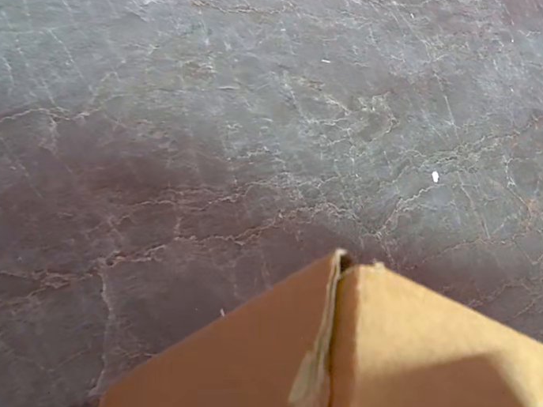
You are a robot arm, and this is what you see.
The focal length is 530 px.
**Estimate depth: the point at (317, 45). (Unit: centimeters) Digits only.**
32.3

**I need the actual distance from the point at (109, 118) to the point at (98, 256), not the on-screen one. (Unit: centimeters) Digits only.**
5.8

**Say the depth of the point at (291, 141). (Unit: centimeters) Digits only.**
28.6

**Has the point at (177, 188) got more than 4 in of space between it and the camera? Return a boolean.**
true

